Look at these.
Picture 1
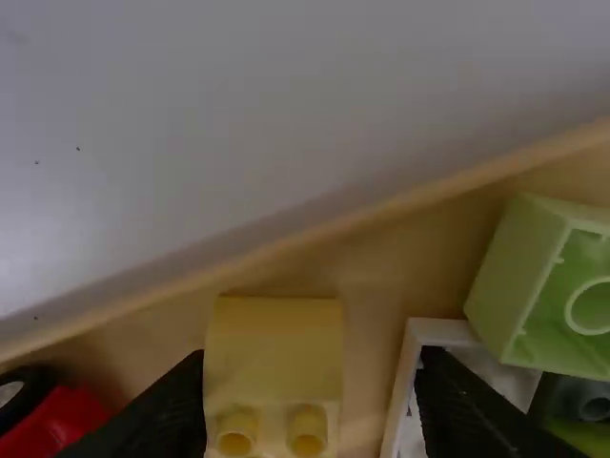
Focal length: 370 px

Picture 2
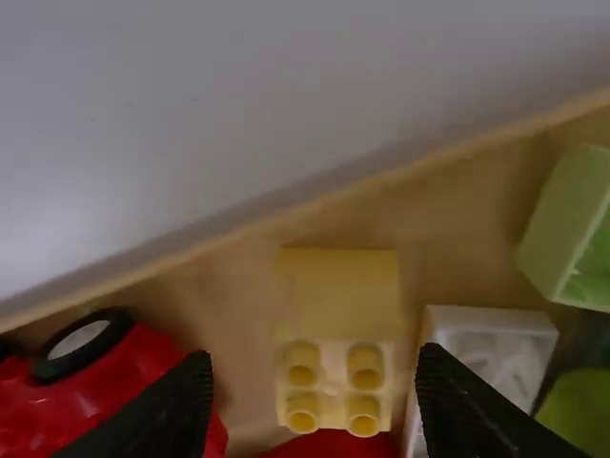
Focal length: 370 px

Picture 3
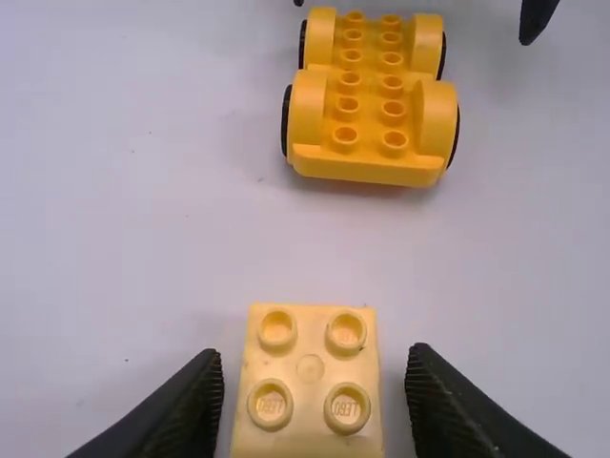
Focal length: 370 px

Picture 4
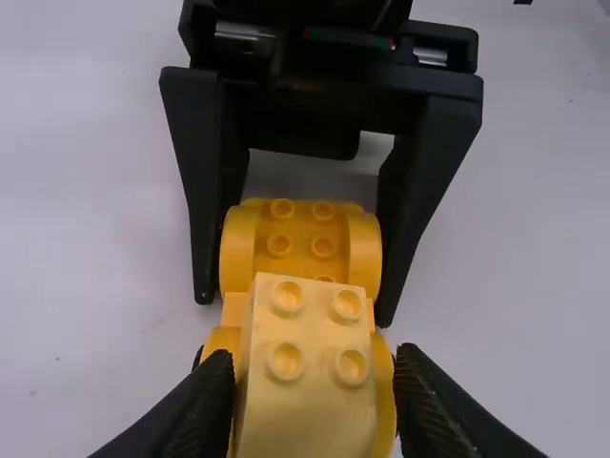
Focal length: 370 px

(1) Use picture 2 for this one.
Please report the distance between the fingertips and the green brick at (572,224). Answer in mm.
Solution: approximately 69 millimetres
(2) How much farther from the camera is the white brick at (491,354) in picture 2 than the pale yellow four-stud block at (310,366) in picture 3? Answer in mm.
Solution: 22 millimetres
